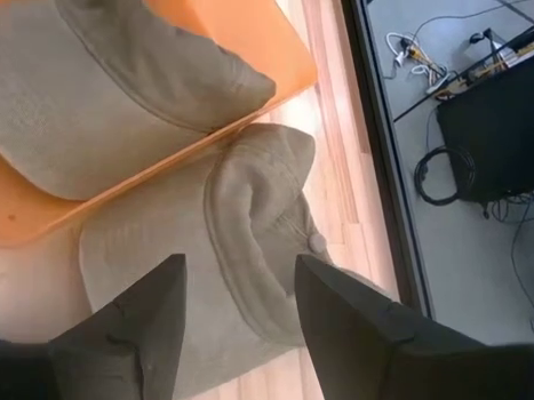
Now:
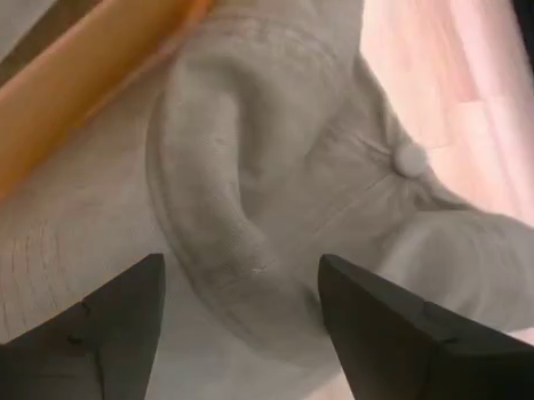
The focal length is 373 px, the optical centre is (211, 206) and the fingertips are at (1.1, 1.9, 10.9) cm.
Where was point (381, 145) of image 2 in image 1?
[303, 232]
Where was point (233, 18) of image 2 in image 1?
[263, 149]
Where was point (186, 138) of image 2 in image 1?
[231, 197]
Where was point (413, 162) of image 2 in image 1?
[318, 245]
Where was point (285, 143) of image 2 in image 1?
[267, 214]
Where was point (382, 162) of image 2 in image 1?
[303, 242]
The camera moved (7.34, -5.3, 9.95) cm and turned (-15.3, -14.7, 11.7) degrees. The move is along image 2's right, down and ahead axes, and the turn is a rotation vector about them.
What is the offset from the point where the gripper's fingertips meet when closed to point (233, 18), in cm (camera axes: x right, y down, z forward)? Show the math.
Match in image 1: (263, 149)
Lens distortion: small
Corrected for the turn = (263, 149) rotated by (15.3, 14.7, -11.7) degrees = (349, 9)
Disparity in x = 349 - 233 = 116 px
Pixels from centre = 349 - 211 = 138 px
Depth = (focal length * move right - pixels from centre * move ahead) / disparity = (373 * 7.34 - 138 * 9.95) / 116 = (2737.82 - 1373.1) / 116 = 1364.72 / 116 = 11.8 cm
Right of the camera = (x - centre x) * depth / focal length = (233 - 211) * 11.8 / 373 = 0.7 cm
Down from the camera = (y - centre y) * depth / focal length = (18 - 206) * 11.8 / 373 = -5.9 cm
Offset = (right, down, depth) - fingertips = (0.7, -5.9, 11.8) - (1.1, 1.9, 10.9) = (-0.4, -7.8, 0.9) cm
If I closed now, would that point be between the fingertips? no
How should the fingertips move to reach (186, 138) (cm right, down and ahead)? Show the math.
Match in image 1: (231, 197)
Lens distortion: small
Corrected for the turn = (231, 197) rotated by (15.3, 14.7, -11.7) degrees = (320, 77)
Disparity in x = 320 - 186 = 134 px
Pixels from centre = 320 - 211 = 109 px
Depth = (focal length * move right - pixels from centre * move ahead) / disparity = (373 * 7.34 - 109 * 9.95) / 134 = (2737.82 - 1084.55) / 134 = 1653.27 / 134 = 12.3 cm
Right of the camera = (x - centre x) * depth / focal length = (186 - 211) * 12.3 / 373 = -0.8 cm
Down from the camera = (y - centre y) * depth / focal length = (138 - 206) * 12.3 / 373 = -2.2 cm
Offset = (right, down, depth) - fingertips = (-0.8, -2.2, 12.3) - (1.1, 1.9, 10.9) = (-1.9, -4.1, 1.4) cm
If I closed now, would that point be between the fingertips? no
